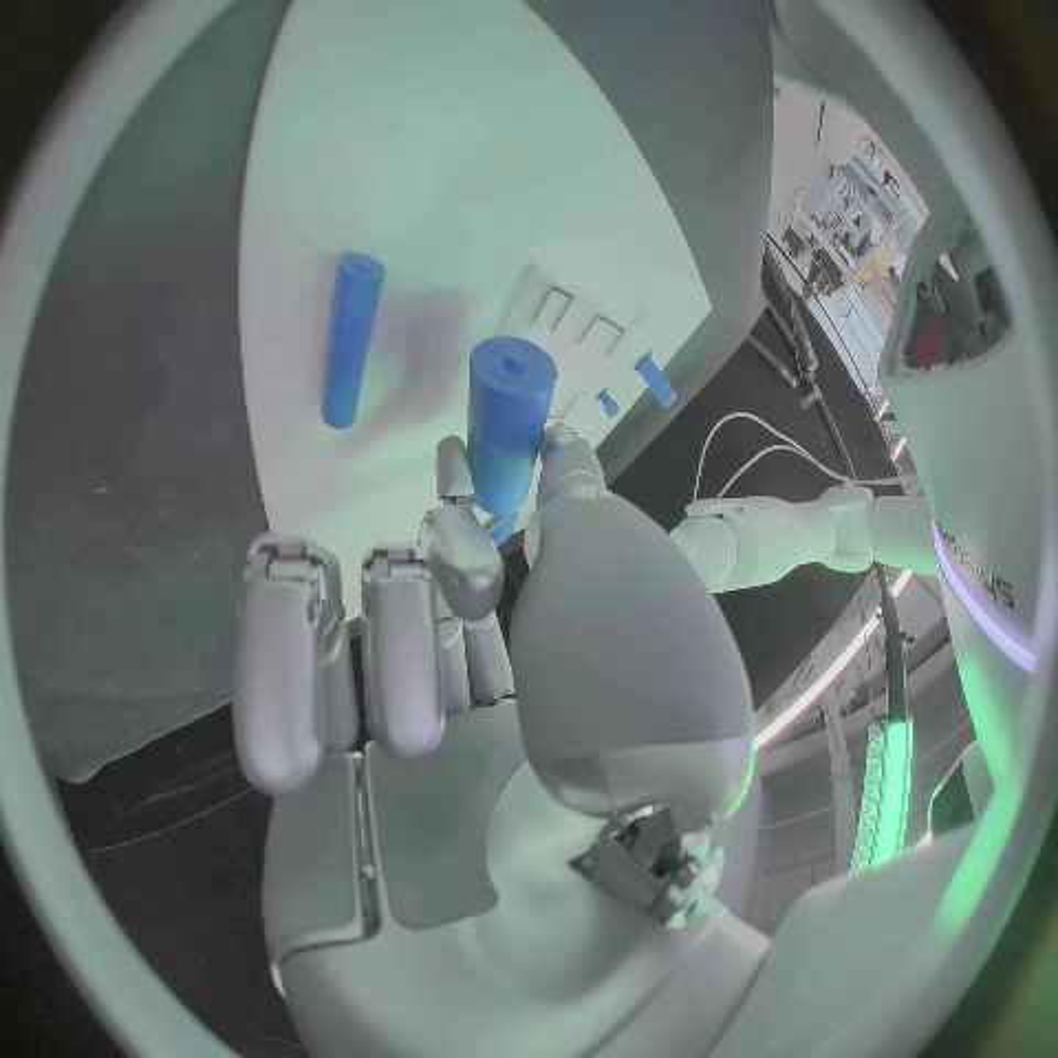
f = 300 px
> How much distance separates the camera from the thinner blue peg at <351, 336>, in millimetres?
74
